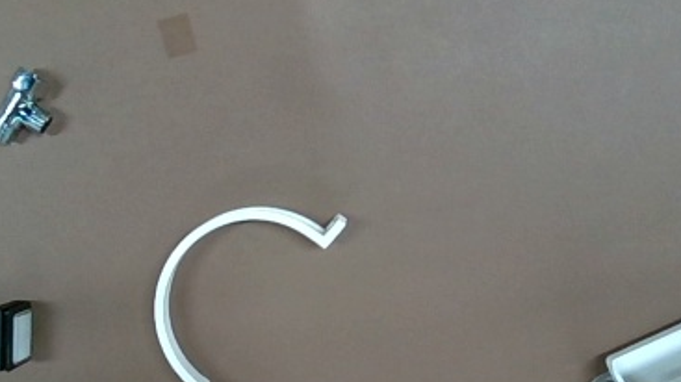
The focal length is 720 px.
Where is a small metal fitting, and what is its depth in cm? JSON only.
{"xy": [17, 114], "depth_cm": 54.8}
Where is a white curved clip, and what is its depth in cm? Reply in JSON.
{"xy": [264, 216], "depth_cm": 56.8}
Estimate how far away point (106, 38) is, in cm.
55.5
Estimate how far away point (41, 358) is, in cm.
58.6
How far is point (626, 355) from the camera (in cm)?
58.2
